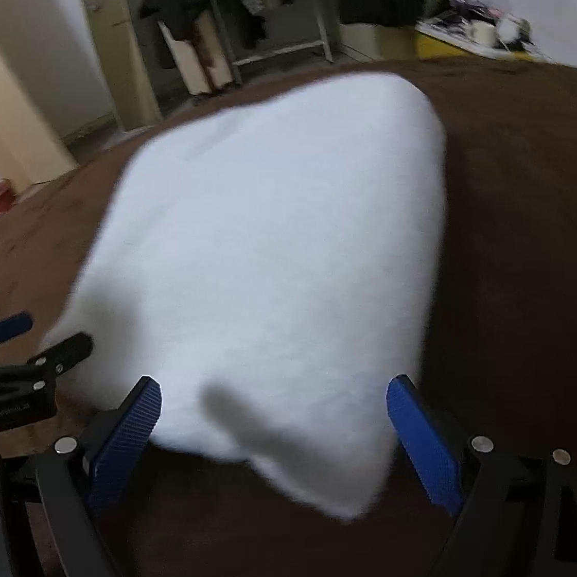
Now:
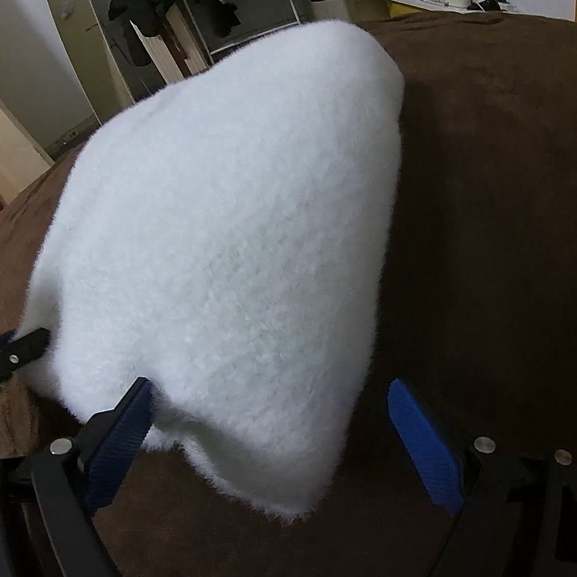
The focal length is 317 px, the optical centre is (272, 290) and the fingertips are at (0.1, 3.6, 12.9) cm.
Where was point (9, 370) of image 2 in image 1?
[54, 379]
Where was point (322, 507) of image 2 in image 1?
[376, 509]
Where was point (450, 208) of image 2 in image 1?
[476, 263]
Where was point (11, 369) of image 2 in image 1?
[55, 377]
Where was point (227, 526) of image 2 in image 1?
[269, 530]
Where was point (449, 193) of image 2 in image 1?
[476, 249]
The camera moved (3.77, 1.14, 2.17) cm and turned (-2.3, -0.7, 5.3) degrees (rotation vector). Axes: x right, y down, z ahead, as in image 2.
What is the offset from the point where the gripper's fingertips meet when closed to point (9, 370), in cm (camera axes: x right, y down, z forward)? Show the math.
In image 1: (54, 379)
Lens distortion: too large to triangulate
Depth ≈ 14.9 cm
Right of the camera ≈ -17.3 cm
Down from the camera ≈ 5.3 cm
Offset = (right, down, depth) - fingertips = (-17.3, 5.3, 14.9) - (0.1, 3.6, 12.9) = (-17.4, 1.7, 2.0) cm
Is that point where the fingertips would close? no
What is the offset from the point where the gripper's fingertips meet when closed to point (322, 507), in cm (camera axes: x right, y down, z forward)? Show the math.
In image 1: (376, 509)
Lens distortion: too large to triangulate
Depth ≈ 12.7 cm
Right of the camera ≈ 2.5 cm
Down from the camera ≈ 10.7 cm
Offset = (right, down, depth) - fingertips = (2.5, 10.7, 12.7) - (0.1, 3.6, 12.9) = (2.4, 7.1, -0.2) cm
Is that point where the fingertips would close? no
